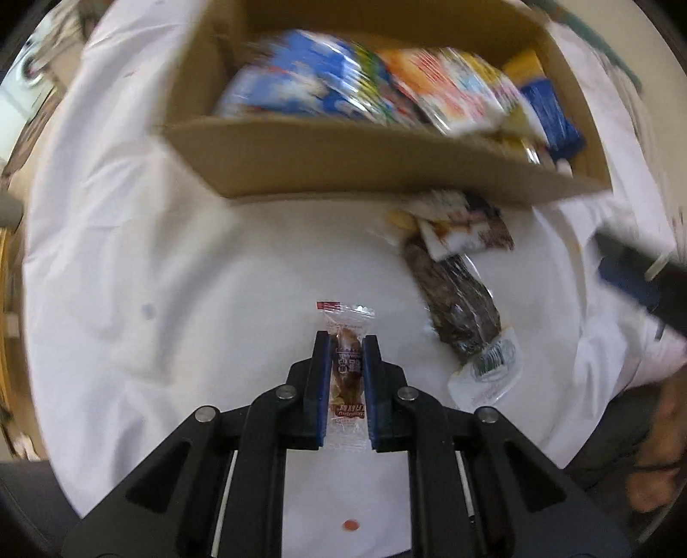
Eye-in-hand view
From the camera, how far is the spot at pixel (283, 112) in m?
roughly 0.103 m
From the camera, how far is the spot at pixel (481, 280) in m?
roughly 0.167 m
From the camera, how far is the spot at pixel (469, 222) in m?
roughly 0.159 m
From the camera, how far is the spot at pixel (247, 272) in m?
roughly 0.147 m
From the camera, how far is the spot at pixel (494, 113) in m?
roughly 0.121 m
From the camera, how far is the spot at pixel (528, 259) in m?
roughly 0.177 m
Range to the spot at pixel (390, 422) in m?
roughly 0.068 m
